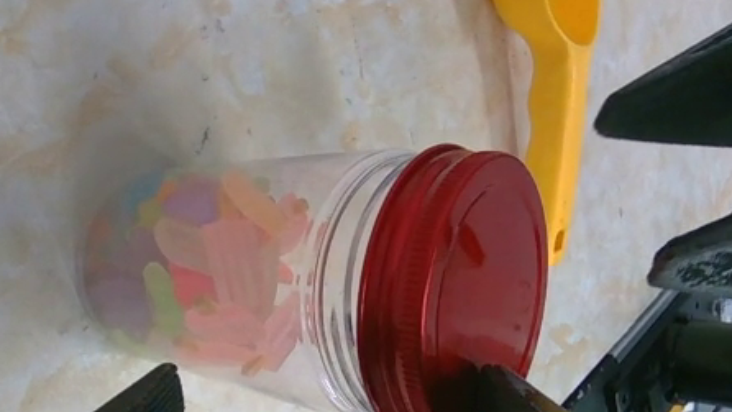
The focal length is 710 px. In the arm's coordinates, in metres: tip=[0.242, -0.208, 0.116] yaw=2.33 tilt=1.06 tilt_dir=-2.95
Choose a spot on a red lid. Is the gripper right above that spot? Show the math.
Red lid: pixel (450, 296)
Where the gripper would land: (330, 384)
Offset right in the picture: about 0.010 m
Offset up in the picture: about 0.019 m
Picture right, in the arm's axes = (cos(yaw), sin(yaw)) = (cos(2.33), sin(2.33)) = (-0.688, 0.725)
Picture up, in the arm's axes = (-sin(yaw), cos(yaw)) = (-0.725, -0.688)
Move = offset right * picture right + offset up * picture up = 0.010 * (-0.688, 0.725) + 0.019 * (-0.725, -0.688) = (-0.021, -0.006) m
New position = tip + move = (0.242, -0.208) + (-0.021, -0.006) = (0.221, -0.214) m
Length of the move = sqrt((-0.021)^2 + (-0.006)^2) = 0.022 m
Lined up (within 0.02 m)? 0.022 >= 0.02, so no
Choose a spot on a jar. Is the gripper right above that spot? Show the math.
Jar: pixel (320, 276)
Where the gripper would land: (330, 384)
Offset right in the picture: about -0.002 m
Offset up in the picture: about 0.023 m
Picture right, in the arm's axes = (cos(yaw), sin(yaw)) = (cos(2.33), sin(2.33)) = (-0.688, 0.725)
Picture up, in the arm's axes = (-sin(yaw), cos(yaw)) = (-0.725, -0.688)
Move = offset right * picture right + offset up * picture up = -0.002 * (-0.688, 0.725) + 0.023 * (-0.725, -0.688) = (-0.015, -0.017) m
New position = tip + move = (0.242, -0.208) + (-0.015, -0.017) = (0.227, -0.225) m
Length of the move = sqrt((-0.015)^2 + (-0.017)^2) = 0.023 m
Lined up (within 0.02 m)? 0.023 >= 0.02, so no
